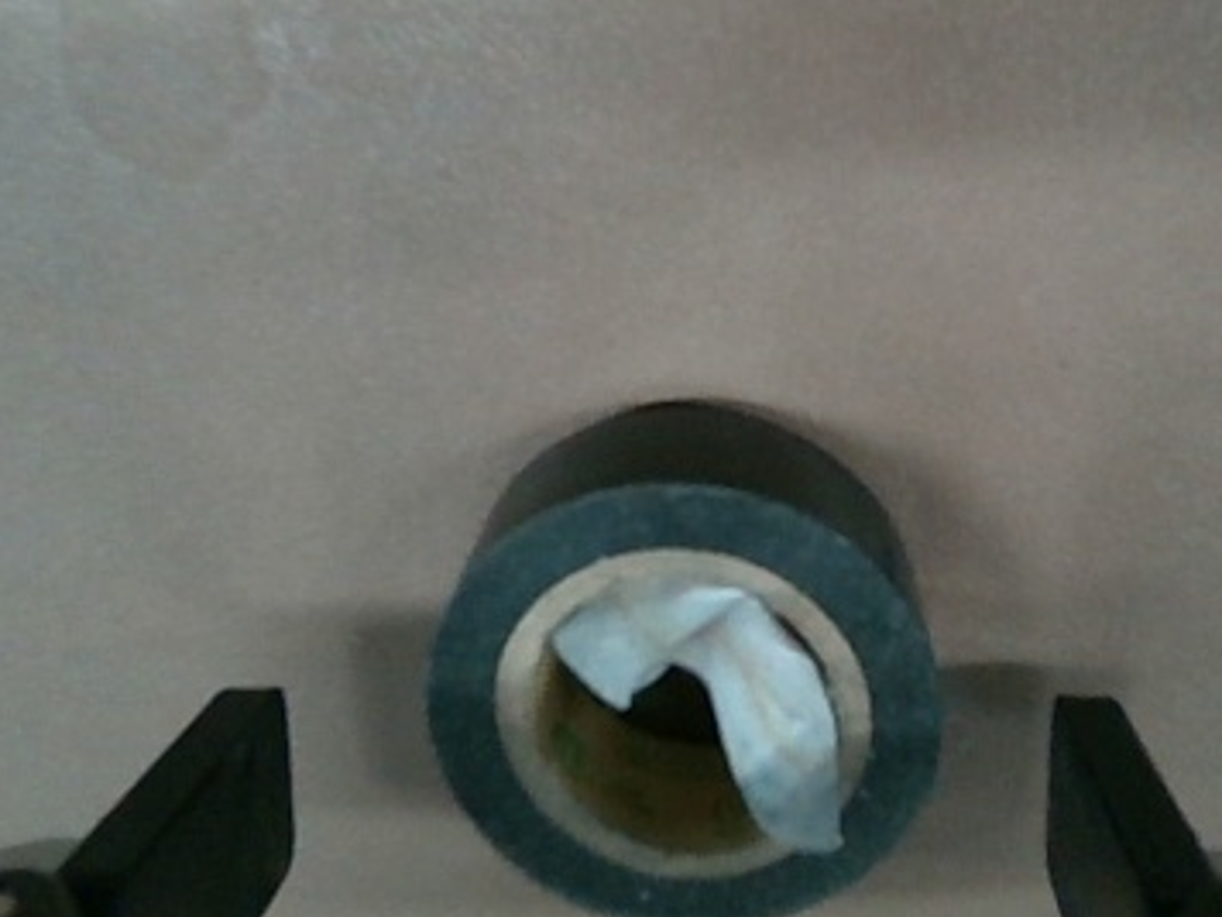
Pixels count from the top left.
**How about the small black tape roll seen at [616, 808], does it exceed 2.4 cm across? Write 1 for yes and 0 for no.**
1

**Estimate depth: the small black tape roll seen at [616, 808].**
around 139 mm

